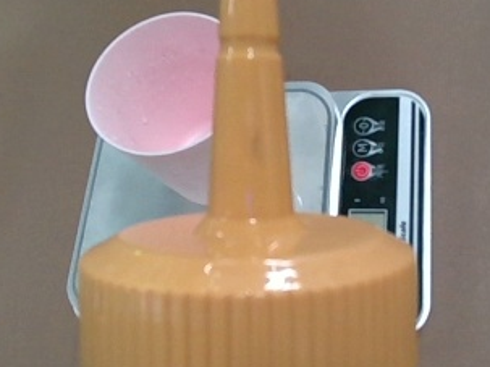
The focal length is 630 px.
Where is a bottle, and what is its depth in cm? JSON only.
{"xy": [249, 340], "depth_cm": 7.5}
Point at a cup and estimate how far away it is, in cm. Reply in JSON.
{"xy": [152, 78], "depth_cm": 32.2}
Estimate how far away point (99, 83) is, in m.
0.291
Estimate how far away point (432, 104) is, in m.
0.392
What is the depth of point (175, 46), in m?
0.312
